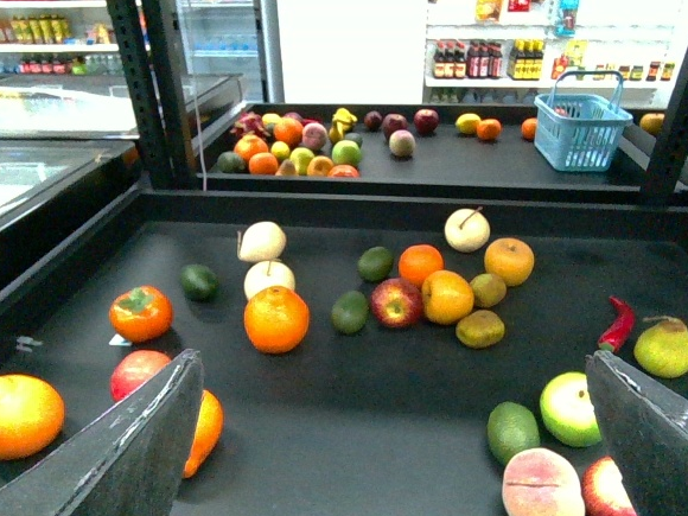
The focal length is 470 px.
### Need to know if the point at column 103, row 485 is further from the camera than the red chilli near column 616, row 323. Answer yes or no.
no

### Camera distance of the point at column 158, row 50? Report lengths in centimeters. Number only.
98.3

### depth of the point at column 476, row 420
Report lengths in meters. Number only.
0.594

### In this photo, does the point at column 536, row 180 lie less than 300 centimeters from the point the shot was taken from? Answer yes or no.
yes

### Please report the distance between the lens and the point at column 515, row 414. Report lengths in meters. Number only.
0.545

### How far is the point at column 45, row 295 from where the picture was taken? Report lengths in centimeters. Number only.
79.2

